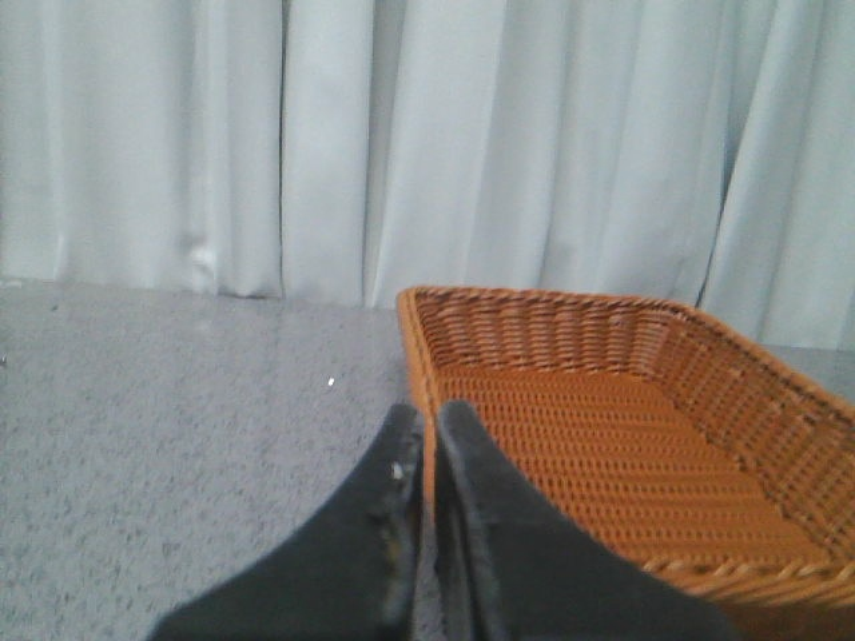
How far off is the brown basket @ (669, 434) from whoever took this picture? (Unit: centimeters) 42.9 cm.
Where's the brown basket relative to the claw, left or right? Right.
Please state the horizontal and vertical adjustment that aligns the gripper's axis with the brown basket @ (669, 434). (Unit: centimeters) Right 16.1 cm and down 16.4 cm.
